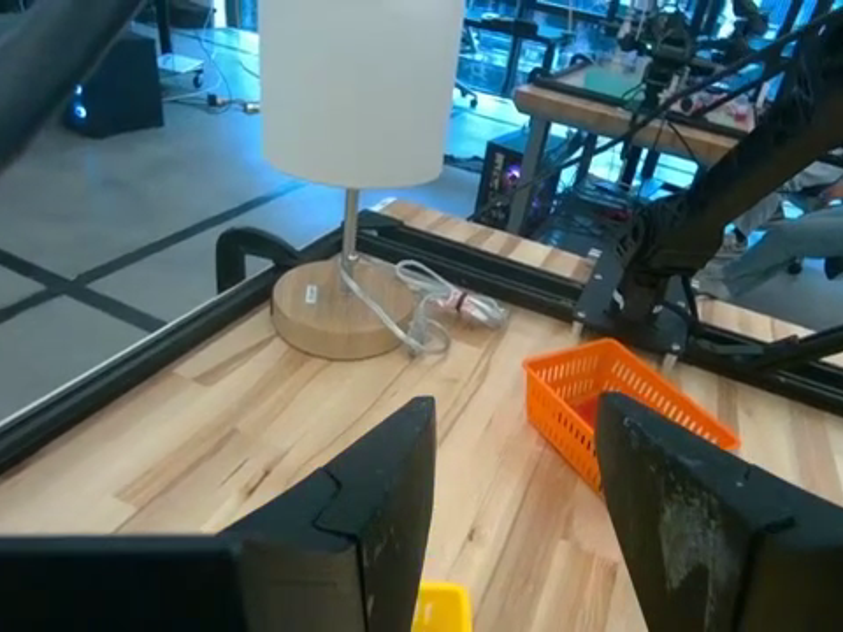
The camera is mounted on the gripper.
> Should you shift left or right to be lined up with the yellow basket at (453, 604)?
Left
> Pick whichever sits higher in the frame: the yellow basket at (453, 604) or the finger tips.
The finger tips
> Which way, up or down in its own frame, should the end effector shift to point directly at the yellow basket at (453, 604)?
Down
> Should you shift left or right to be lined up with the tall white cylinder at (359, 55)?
Left
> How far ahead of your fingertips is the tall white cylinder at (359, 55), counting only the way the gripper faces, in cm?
35.1 cm
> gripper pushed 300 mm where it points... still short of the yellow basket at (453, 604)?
No
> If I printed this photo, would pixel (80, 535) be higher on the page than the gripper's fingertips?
No
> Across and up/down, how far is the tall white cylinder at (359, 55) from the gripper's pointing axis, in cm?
9.2 cm left, then 9.7 cm up
